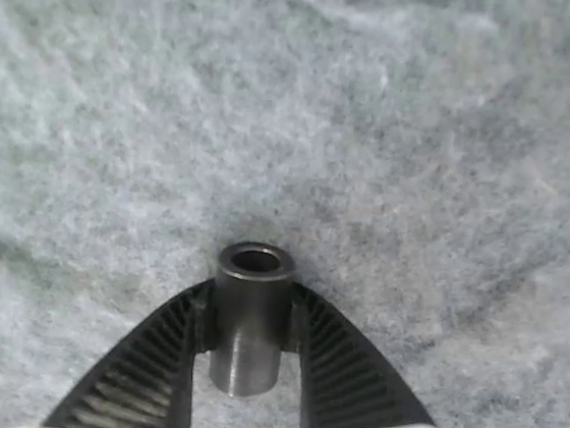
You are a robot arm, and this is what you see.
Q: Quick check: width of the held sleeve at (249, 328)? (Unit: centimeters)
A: 1.9 cm.
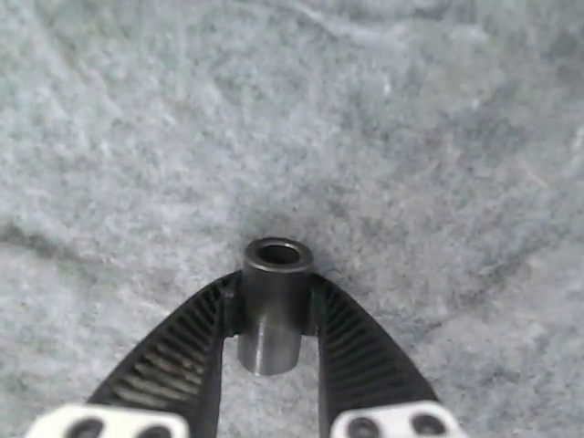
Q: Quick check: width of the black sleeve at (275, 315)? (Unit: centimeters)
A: 1.9 cm.
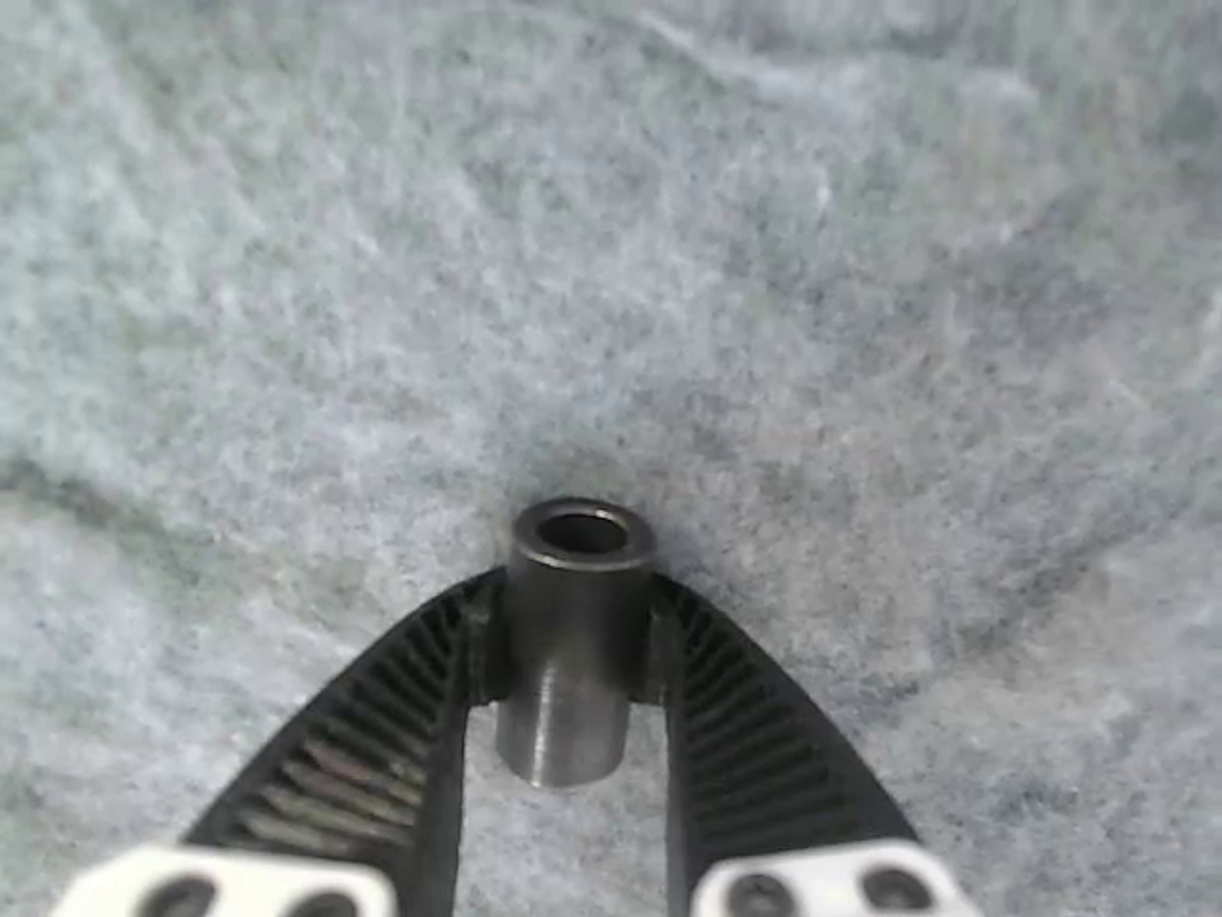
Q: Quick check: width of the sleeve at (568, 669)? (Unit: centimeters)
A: 1.9 cm.
